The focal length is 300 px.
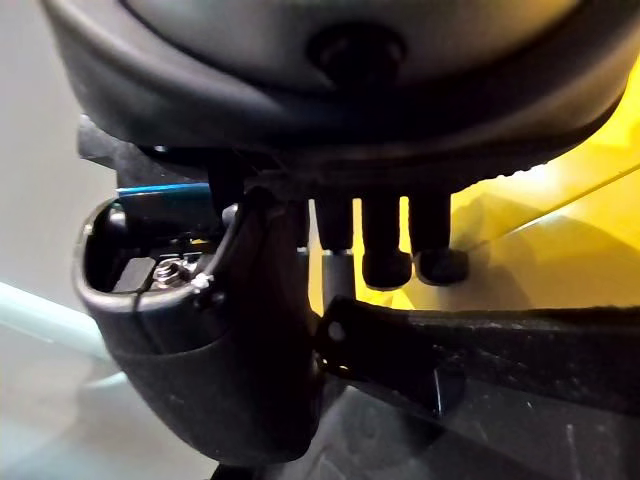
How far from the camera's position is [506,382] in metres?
0.052

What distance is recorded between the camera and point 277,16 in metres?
0.040

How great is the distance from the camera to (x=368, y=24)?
0.038 m

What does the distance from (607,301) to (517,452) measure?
0.055 m

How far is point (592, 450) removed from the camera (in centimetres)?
3.9

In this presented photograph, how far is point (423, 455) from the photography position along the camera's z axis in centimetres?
7.1

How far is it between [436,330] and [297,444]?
4.9 centimetres

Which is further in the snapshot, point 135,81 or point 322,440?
point 322,440

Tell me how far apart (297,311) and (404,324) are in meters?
0.025

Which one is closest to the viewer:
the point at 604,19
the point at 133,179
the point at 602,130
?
the point at 604,19

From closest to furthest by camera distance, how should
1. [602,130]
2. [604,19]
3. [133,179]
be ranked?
[604,19], [133,179], [602,130]

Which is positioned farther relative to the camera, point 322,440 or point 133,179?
point 322,440

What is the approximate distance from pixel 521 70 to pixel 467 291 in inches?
3.66

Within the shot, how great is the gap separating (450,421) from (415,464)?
0.017 meters

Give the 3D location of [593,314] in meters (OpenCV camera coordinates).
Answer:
(0.033, 0.008, 0.037)

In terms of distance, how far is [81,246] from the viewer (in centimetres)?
6.1

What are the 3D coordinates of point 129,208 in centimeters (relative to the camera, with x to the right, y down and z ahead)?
(-4.2, -0.8, 6.4)

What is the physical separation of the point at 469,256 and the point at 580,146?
5.2 cm

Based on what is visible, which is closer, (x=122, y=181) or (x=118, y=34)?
(x=118, y=34)

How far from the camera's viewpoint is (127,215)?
65 millimetres

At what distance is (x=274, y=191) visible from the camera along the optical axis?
67mm

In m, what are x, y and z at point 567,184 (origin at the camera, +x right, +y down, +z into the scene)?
(0.081, -0.021, 0.101)

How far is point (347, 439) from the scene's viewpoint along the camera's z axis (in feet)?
0.331
